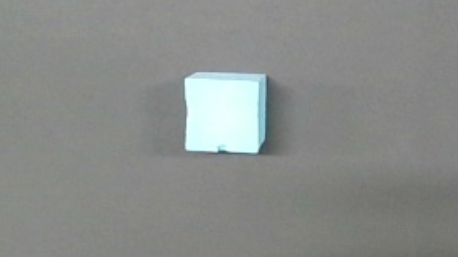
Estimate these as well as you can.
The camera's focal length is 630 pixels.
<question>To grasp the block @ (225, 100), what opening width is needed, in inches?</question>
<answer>Approx. 2.5 inches.</answer>
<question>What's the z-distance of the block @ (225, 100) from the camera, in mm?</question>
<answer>Approx. 499 millimetres.</answer>
